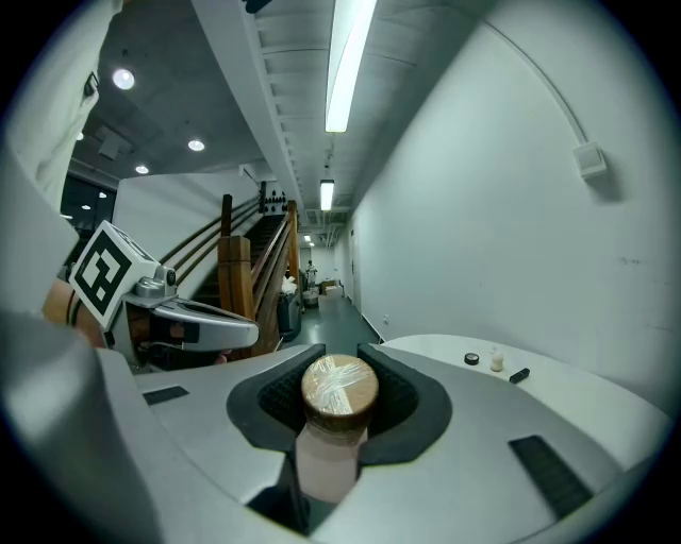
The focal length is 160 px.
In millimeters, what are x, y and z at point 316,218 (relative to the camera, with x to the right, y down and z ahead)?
(-722, -1571, 4673)

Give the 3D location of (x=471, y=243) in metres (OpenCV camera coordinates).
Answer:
(0.638, -0.130, 0.650)

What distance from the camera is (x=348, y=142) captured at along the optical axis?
5.859 feet

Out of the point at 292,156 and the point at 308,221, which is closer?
the point at 292,156

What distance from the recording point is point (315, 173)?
2.549 m

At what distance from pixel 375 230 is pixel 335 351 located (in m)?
1.808

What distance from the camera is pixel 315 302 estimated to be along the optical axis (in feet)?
15.155

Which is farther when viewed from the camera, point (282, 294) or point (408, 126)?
point (282, 294)

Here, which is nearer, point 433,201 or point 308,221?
point 433,201

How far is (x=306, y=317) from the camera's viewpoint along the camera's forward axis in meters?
3.691

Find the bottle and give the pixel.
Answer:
[337, 396]

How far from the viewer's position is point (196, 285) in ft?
7.039

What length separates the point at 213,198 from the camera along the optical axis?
265.6 cm

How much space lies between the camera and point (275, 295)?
6.682 ft

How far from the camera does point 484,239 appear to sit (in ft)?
1.873

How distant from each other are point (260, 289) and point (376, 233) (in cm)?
163.3

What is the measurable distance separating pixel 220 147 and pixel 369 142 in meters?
3.041

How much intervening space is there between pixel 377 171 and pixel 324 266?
3871 mm
